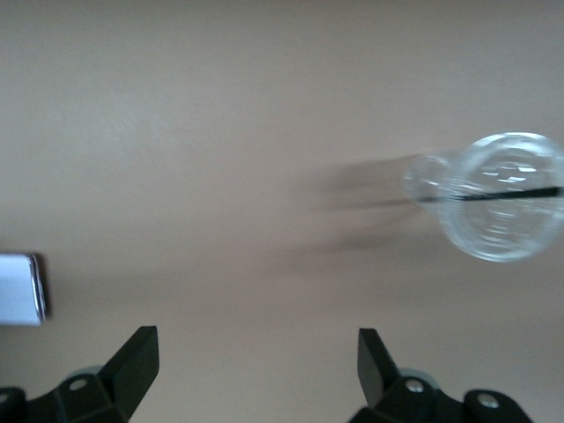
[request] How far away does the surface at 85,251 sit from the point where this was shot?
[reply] 40.7 cm.
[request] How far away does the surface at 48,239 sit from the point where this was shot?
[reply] 40.4 cm.
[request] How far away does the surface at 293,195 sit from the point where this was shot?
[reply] 39.4 cm.
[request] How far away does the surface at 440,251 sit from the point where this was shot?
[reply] 40.8 cm.
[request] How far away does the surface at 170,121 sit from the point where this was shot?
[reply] 37.8 cm.
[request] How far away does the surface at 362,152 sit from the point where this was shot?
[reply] 38.5 cm.
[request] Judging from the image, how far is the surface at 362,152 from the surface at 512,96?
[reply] 17.6 cm.
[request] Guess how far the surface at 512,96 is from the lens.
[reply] 37.4 cm.
